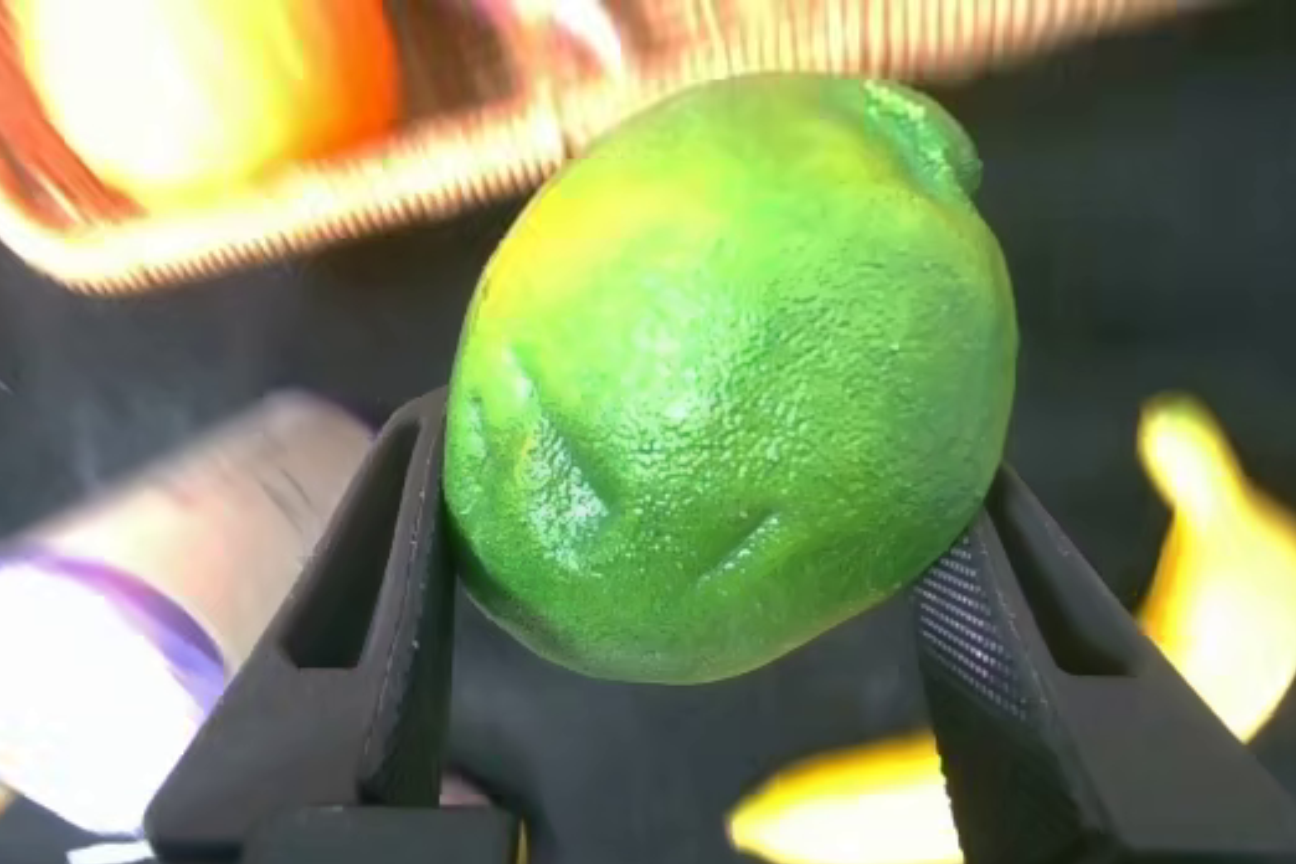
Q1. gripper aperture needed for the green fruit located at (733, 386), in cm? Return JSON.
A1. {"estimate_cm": 6.5}

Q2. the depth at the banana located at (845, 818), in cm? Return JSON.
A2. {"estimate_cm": 24.6}

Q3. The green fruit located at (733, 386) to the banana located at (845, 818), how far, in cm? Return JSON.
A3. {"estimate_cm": 21.0}

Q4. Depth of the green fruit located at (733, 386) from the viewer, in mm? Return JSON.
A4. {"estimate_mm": 81}

